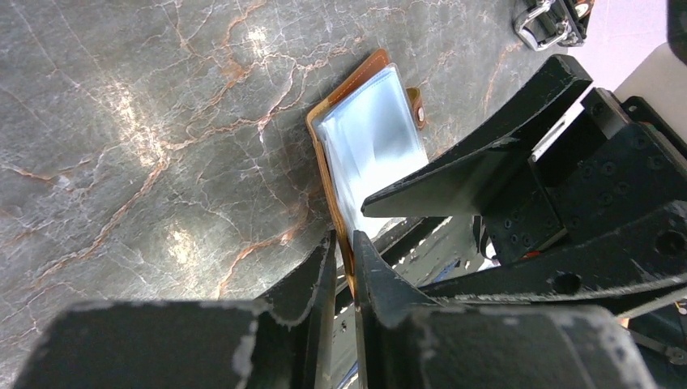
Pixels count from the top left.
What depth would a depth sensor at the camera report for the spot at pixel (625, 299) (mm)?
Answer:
Roughly 123 millimeters from the viewpoint.
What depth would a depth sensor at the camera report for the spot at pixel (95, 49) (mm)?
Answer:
Roughly 118 millimeters from the viewpoint.
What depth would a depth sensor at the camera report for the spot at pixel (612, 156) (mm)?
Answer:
Roughly 139 millimeters from the viewpoint.
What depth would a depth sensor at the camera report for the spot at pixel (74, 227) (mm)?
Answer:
Roughly 124 millimeters from the viewpoint.
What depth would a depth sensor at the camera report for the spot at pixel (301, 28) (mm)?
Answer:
Roughly 178 millimeters from the viewpoint.
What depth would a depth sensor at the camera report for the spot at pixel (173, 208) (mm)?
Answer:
Roughly 149 millimeters from the viewpoint.
